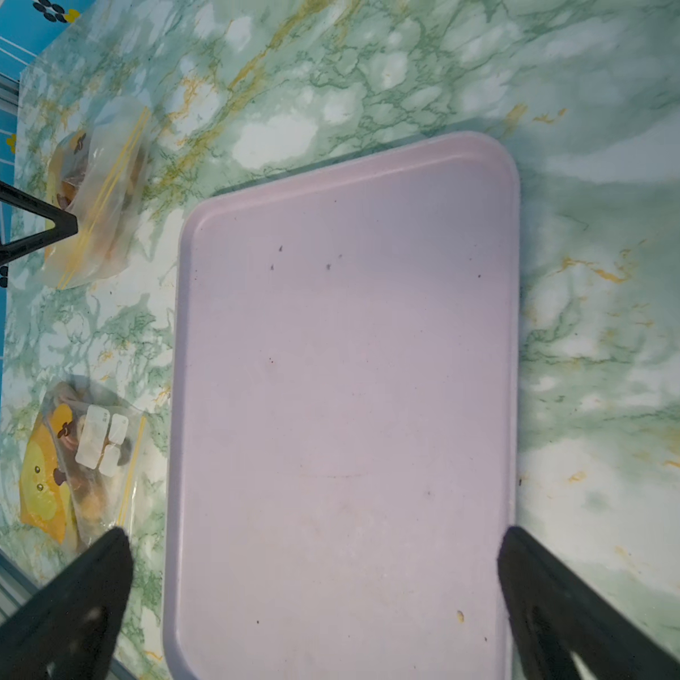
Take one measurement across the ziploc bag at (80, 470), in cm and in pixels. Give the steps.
Real size ≈ 17.3 cm
Edge pixels: (66, 552), (95, 389)
Apparent size = √((95 − 66)² + (552 − 389)²) = 166 px
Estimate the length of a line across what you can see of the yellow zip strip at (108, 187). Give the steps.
Real size ≈ 22.8 cm
Edge pixels: (59, 288), (147, 108)
Apparent size = √((147 − 59)² + (288 − 108)²) = 200 px
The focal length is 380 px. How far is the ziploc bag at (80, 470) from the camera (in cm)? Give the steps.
Depth = focal length × real size / apparent size = 380 × 17.3 / 166 = 39.6 cm
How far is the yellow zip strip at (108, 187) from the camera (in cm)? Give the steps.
Depth = focal length × real size / apparent size = 380 × 22.8 / 200 = 43.3 cm
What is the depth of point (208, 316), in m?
0.319
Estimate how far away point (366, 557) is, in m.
0.231
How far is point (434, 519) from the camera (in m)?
0.211
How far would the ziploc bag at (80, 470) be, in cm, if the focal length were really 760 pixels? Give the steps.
Depth = focal length × real size / apparent size = 760 × 17.3 / 166 = 79.2 cm
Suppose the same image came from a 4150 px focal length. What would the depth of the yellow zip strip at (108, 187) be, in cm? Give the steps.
Depth = focal length × real size / apparent size = 4150 × 22.8 / 200 = 473.1 cm
